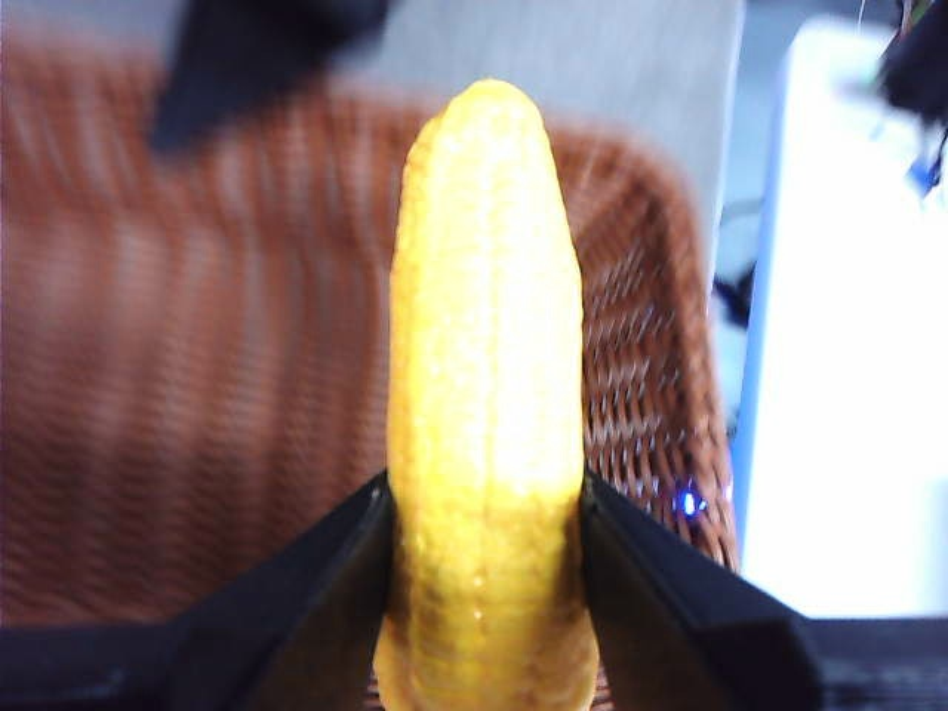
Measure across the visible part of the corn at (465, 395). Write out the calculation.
Physical span ≈ 3.4 cm
Edge pixels: (388, 395), (582, 395)
Span in the image = 582 - 388 = 194 px
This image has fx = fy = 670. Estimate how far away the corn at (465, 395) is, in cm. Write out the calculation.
Distance = focal length × physical span / span in the image = 670 × 3.4 / 194 = 11.7 cm
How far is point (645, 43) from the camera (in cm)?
41.7
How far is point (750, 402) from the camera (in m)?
0.33
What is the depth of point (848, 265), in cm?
36.2
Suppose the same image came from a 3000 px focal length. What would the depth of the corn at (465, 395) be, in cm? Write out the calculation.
Distance = focal length × physical span / span in the image = 3000 × 3.4 / 194 = 52.6 cm
